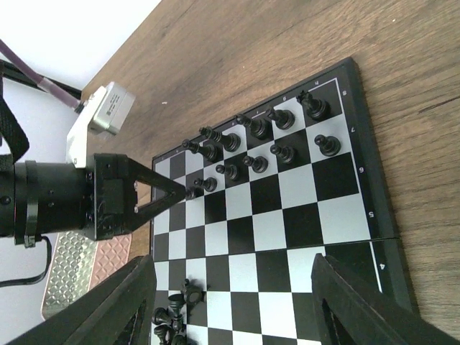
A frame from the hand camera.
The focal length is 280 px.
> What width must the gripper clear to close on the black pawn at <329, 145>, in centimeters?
1.4 centimeters
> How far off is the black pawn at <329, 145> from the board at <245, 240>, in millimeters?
111 millimeters
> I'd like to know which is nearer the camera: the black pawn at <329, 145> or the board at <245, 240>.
the black pawn
